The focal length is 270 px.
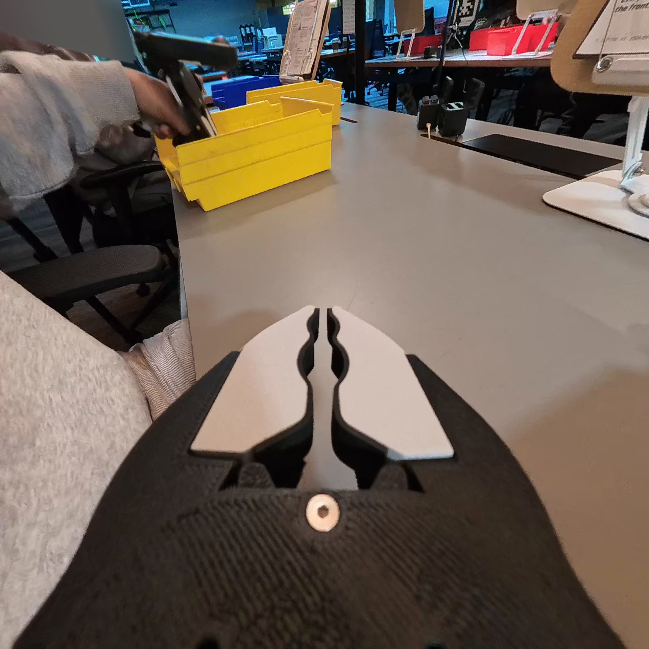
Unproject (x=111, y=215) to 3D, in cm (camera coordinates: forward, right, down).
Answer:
(98.3, -77.1, -39.2)

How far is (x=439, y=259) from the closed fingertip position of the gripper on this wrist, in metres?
0.222

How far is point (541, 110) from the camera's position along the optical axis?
5.186 feet

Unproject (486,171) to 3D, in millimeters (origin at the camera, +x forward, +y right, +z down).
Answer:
(470, 280, -265)

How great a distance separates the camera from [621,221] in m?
0.318

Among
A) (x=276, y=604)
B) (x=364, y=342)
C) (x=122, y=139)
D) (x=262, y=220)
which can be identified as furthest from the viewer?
(x=122, y=139)

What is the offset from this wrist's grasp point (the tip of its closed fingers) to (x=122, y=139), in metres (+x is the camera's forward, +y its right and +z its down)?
(0.646, -0.586, -0.532)

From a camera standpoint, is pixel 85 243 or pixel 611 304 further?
pixel 85 243

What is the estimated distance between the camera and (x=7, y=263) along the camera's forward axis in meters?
1.976

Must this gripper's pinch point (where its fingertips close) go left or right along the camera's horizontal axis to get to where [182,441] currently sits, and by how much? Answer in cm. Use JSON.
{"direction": "left", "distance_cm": 3.4}

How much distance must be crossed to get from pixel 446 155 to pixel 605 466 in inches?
22.59

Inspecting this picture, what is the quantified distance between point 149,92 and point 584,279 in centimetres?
58.4

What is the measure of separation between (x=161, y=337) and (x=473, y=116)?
276.6 cm

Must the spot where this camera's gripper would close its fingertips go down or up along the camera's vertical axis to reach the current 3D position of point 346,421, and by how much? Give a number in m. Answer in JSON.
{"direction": "down", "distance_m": 0.033}

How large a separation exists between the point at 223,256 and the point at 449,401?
35.4cm

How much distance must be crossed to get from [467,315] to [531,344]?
0.053 metres

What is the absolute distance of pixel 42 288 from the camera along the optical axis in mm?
306

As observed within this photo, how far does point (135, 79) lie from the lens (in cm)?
37.1

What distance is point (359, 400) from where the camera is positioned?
79mm

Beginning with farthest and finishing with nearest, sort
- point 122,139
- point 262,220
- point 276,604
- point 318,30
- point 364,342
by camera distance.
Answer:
point 318,30, point 122,139, point 262,220, point 364,342, point 276,604

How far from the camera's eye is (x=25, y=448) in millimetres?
165

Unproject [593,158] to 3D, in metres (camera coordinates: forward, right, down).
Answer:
(0.457, 0.452, -0.279)

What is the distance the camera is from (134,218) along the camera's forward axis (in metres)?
0.933

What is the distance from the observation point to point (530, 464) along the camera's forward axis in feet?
0.534

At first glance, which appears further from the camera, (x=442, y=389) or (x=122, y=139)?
(x=122, y=139)

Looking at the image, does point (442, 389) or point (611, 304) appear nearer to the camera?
point (442, 389)

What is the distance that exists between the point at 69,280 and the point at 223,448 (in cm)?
37.6
